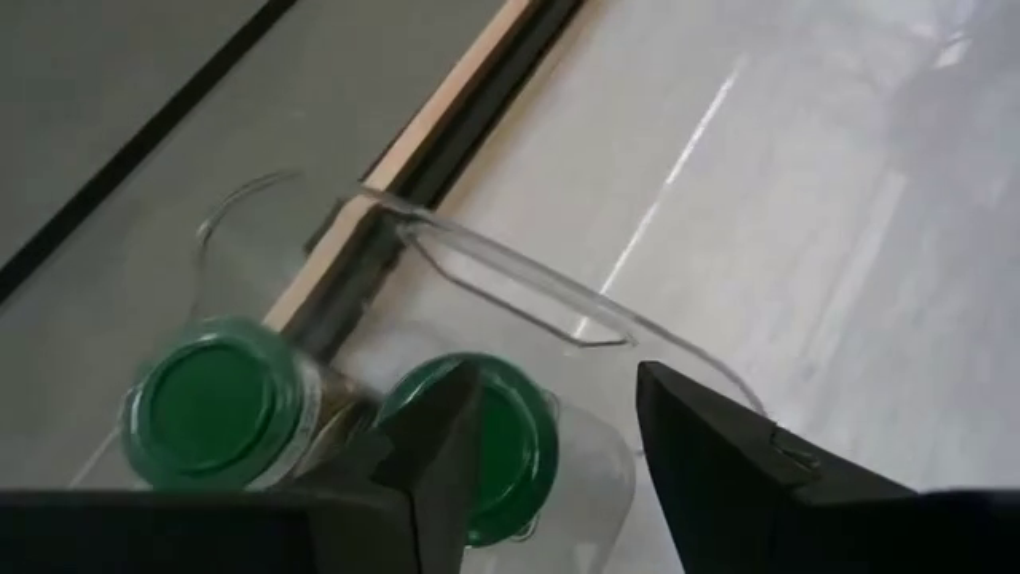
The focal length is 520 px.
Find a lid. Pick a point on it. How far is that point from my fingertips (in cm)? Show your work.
Where the fingertips would meet: at (562, 382), depth ≈ 11.0 cm
Lid: at (211, 415), depth ≈ 11.6 cm
Ahead = object depth - fingertip depth = 11.6 - 11.0 = 0.6 cm
Right of the fingertips ≈ -7.9 cm
Down from the fingertips ≈ 0.9 cm
Total distance = √(ahead² + right² + down²) = √(0.6² + (-7.9)² + 0.9²) = 8.0 cm
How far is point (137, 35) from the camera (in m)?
1.381
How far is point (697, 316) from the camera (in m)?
0.247
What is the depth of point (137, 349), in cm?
109.1
